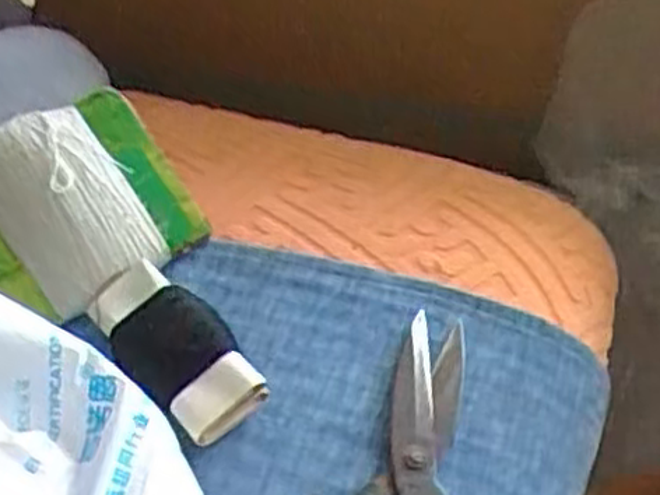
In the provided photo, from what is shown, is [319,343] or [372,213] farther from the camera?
[372,213]

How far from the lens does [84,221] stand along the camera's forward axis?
0.543 meters

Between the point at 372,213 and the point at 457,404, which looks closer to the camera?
the point at 457,404

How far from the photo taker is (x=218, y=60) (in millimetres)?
597

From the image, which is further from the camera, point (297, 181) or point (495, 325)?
point (297, 181)

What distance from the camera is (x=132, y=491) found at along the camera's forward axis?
0.412 meters

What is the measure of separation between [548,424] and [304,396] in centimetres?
12.5

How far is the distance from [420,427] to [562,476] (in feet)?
0.257

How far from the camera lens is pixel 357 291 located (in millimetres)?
512

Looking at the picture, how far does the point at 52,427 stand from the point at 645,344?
1.597 ft

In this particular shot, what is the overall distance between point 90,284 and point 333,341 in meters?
0.146

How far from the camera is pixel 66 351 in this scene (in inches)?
17.49

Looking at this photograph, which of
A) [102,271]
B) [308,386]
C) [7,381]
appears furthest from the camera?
[102,271]

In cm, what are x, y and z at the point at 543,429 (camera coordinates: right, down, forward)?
(10.7, 9.2, 47.7)

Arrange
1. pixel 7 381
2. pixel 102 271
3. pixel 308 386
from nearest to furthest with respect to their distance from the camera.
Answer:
pixel 7 381 → pixel 308 386 → pixel 102 271

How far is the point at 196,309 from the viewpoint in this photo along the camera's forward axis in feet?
1.737

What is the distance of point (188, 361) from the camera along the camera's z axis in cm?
51.3

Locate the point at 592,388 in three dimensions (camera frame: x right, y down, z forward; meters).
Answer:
(0.140, 0.075, 0.508)

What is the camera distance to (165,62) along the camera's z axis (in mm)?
627

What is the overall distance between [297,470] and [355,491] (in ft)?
0.101

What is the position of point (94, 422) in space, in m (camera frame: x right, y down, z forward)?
(-0.110, 0.082, 0.436)

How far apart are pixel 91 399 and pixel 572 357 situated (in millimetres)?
255

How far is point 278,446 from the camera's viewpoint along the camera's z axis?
1.515 feet
